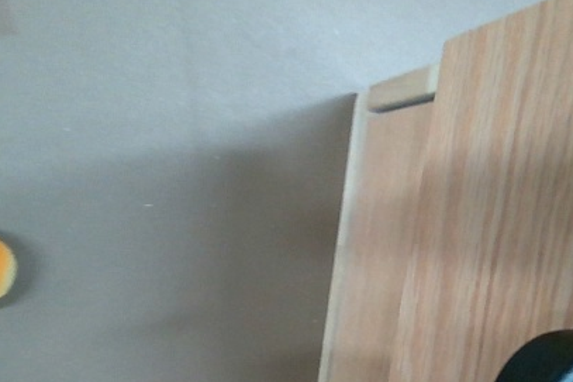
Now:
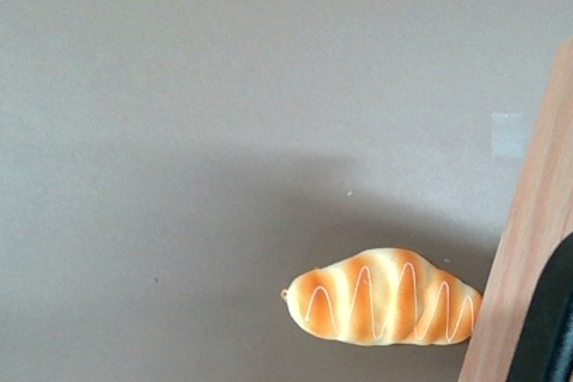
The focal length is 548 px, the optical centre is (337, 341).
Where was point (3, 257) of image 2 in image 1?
out of view
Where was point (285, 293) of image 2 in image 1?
out of view
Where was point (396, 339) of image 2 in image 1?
out of view
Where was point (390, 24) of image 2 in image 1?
out of view
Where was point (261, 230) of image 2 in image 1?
out of view
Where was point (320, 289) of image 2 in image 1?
out of view
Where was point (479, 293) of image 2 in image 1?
out of view
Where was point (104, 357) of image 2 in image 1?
out of view
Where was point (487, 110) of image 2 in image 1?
out of view
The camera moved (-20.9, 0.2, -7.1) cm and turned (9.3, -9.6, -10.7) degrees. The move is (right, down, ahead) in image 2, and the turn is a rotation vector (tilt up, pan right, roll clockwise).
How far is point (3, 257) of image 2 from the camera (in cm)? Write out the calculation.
In image 1: out of view, so can't triangulate
Estimated depth ≈ 31.7 cm
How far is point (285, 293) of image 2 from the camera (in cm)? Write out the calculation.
In image 1: out of view, so can't triangulate
Estimated depth ≈ 34.8 cm
